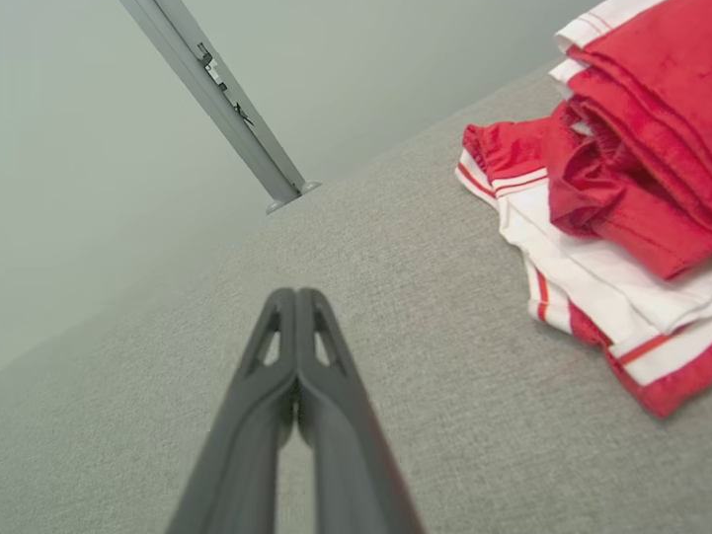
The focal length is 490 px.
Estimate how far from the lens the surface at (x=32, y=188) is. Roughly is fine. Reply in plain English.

Around 756 millimeters.

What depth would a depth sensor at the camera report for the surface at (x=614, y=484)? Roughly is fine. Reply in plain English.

The camera is 174 millimeters from the surface at (x=614, y=484).

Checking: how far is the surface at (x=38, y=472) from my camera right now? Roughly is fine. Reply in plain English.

Depth: 340 millimeters.

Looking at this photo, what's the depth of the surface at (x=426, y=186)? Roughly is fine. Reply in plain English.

Its depth is about 359 millimeters.

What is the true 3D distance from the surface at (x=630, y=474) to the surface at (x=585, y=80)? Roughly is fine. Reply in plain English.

roughly 168 millimeters

